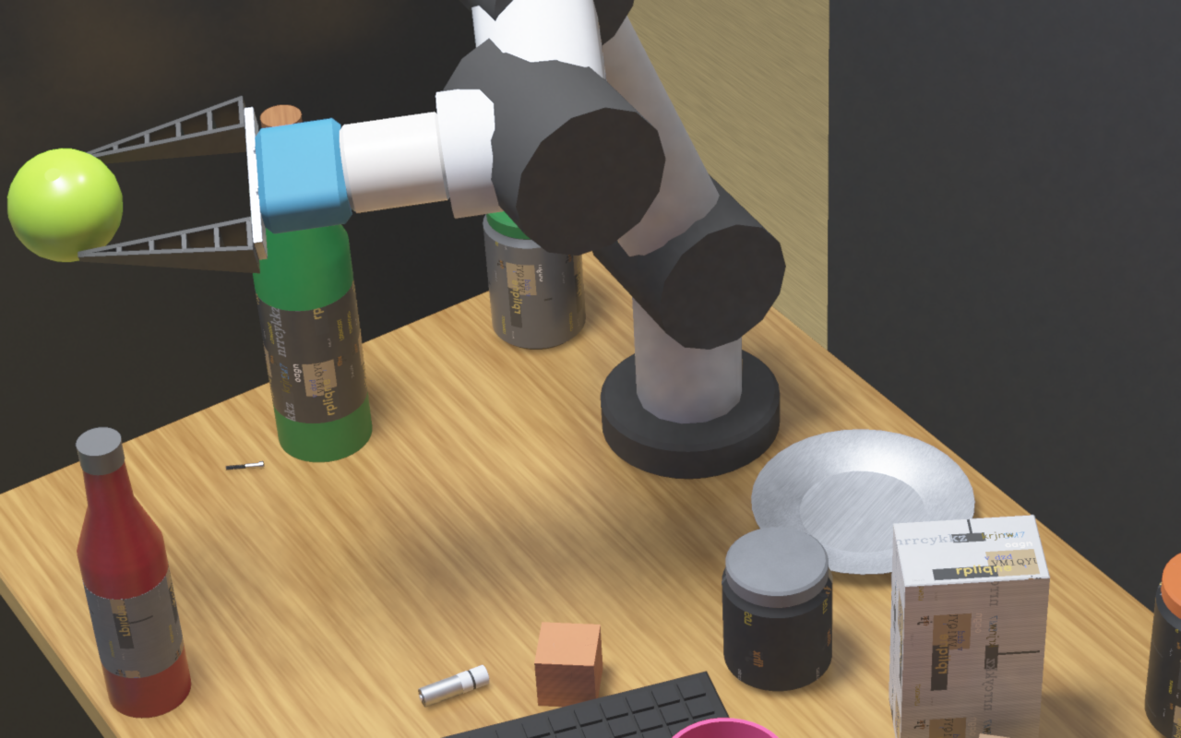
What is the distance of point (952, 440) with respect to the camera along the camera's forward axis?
249.0cm

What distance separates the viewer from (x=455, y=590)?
202.1 cm

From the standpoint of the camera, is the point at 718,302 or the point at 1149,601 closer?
the point at 718,302

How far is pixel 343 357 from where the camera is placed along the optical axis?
6.881 feet

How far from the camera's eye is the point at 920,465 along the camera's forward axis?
6.862ft

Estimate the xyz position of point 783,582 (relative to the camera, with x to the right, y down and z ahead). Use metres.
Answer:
(0.133, 0.148, 1.867)

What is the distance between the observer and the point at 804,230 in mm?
4017

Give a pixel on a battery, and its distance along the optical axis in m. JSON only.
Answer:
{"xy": [453, 685], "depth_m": 1.923}

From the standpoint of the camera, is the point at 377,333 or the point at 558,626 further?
the point at 377,333

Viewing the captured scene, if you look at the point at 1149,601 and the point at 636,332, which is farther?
the point at 1149,601

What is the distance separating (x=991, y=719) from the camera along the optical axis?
1.835m

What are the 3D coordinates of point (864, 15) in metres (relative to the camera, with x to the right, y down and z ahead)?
(0.238, -0.307, 2.349)

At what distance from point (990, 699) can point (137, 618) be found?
0.588 m

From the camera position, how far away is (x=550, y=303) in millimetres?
2217

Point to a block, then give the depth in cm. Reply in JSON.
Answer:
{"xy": [567, 663], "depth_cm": 189.3}

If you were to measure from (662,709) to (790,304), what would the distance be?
202.6 cm

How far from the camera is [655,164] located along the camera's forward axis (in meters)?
1.759

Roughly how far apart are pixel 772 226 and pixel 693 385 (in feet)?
6.449

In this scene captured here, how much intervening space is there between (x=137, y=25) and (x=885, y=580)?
0.799 meters
